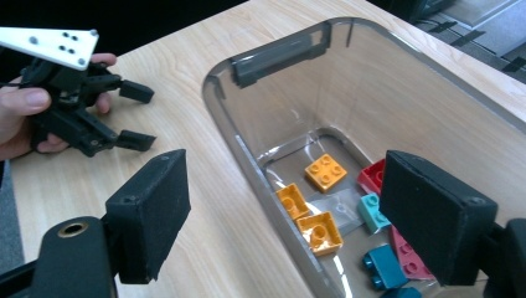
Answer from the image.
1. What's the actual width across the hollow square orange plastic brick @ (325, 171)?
Somewhere near 32 millimeters.
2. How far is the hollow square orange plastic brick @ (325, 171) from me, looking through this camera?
The depth is 283 millimeters.
